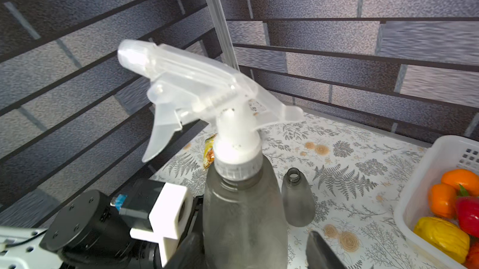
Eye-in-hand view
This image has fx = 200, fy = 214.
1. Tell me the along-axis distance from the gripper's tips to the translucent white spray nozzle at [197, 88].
About 4 cm along the axis.
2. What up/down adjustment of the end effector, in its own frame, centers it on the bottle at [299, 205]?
It's 24 cm down.
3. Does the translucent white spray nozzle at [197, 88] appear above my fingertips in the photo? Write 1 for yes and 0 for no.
1.
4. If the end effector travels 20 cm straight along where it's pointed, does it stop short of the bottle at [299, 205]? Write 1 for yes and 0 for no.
1
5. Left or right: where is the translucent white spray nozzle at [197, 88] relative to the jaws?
Hmm, left.
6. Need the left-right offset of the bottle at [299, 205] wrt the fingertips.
Estimate: 10 cm right.
